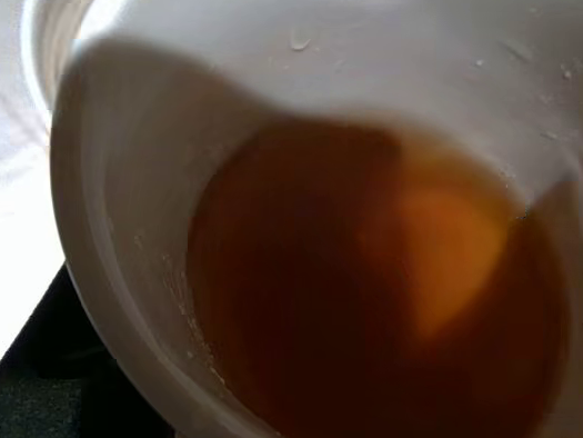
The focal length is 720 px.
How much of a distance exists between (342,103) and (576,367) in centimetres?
4.7

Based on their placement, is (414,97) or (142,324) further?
(414,97)

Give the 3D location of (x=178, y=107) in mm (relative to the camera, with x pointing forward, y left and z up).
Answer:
(78, 12, 12)

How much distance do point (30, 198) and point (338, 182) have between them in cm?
18.7

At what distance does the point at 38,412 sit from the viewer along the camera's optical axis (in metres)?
0.06

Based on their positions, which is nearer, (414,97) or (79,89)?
(79,89)

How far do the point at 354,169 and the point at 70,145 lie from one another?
0.05 m

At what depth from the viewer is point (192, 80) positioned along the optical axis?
0.08 m

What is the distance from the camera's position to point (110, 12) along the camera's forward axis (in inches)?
2.49

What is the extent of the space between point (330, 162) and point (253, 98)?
0.02 metres

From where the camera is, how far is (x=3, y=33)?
0.889 ft

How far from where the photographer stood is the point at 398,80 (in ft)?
0.31

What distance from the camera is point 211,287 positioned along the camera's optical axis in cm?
9.6

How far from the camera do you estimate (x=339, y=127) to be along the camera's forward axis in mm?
100

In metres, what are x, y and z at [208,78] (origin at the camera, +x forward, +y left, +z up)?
(0.081, 0.009, 0.016)

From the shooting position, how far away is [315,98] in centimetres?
9.6

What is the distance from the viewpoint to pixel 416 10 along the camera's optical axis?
86 millimetres

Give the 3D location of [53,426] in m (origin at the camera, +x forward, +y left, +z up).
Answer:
(0.063, 0.020, -0.017)
